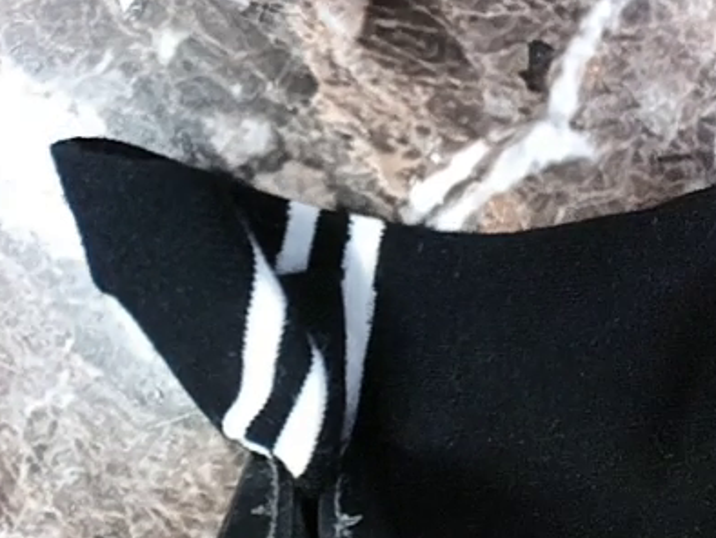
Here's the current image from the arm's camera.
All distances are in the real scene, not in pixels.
Q: how far between the spot at (237, 79) and the spot at (711, 286)
A: 3.2 inches
Q: At what distance from the camera does the spot at (91, 362) appear?
A: 3.7 inches
Q: Find the distance between the spot at (348, 188) and the camera.
A: 3.5 inches
Q: Report the depth value at the spot at (711, 69).
A: 3.4 inches
Q: Distance of the spot at (62, 395) from camera < 9 inches?
A: Yep
Q: How far off is the spot at (237, 79) from whoever took this picture?
A: 3.4 inches
